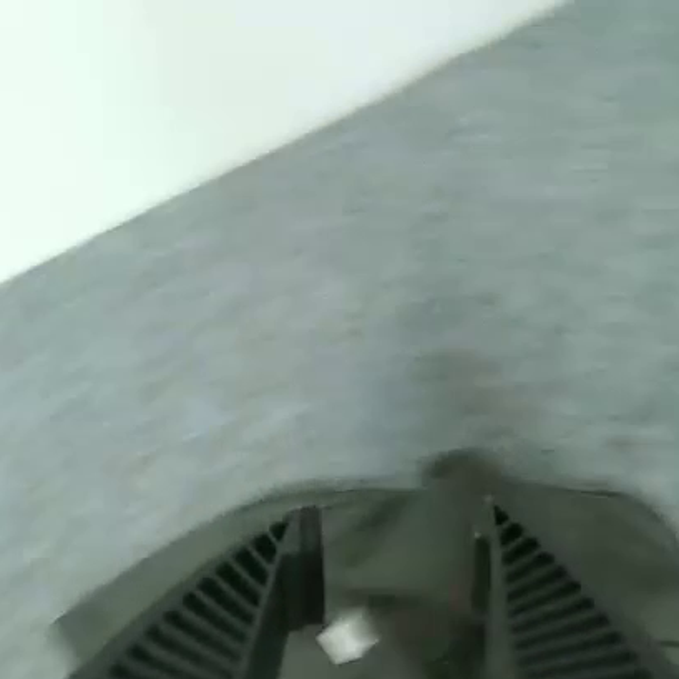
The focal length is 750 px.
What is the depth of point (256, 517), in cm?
36.4
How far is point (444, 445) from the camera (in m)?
0.371
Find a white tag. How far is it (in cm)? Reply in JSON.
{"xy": [344, 638], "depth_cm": 33.6}
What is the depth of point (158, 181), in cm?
44.1
